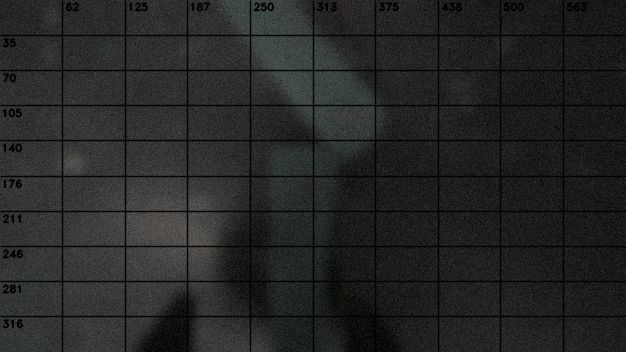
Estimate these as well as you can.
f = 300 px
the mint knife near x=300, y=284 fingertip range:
0.5in
